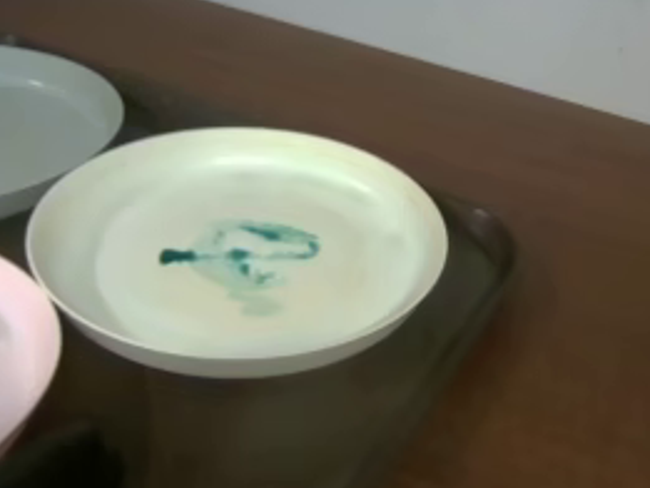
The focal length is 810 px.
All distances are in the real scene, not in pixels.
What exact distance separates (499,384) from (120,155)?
8.89 inches

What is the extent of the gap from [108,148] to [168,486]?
0.239m

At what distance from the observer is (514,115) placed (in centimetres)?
57.5

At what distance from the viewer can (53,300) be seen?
354 mm

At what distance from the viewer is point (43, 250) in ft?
1.248

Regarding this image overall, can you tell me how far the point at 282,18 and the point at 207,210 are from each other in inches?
12.01

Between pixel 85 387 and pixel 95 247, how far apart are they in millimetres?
86

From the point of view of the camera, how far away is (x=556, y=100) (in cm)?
60.3

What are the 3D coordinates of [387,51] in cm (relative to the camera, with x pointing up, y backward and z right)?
(15.7, -65.3, 5.1)

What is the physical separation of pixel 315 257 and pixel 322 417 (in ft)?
0.331

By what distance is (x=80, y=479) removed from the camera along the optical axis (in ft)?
0.322

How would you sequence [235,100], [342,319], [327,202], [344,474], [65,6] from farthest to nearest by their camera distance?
[65,6] > [235,100] > [327,202] > [342,319] > [344,474]

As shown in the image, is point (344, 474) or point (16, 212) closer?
point (344, 474)

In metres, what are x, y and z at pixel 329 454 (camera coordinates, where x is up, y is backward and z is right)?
(-0.078, -0.314, 0.004)

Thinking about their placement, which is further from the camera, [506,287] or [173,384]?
[506,287]

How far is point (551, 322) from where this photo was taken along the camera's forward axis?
38.5cm

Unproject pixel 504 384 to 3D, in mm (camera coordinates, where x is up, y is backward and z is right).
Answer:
(-61, -350, 78)

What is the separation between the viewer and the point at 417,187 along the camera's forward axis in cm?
43.8

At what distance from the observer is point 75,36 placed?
2.019ft

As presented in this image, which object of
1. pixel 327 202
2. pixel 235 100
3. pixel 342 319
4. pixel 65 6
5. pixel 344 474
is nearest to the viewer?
pixel 344 474

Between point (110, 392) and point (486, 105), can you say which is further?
point (486, 105)

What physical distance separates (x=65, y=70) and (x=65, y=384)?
26.0 centimetres

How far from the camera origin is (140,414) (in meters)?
0.327
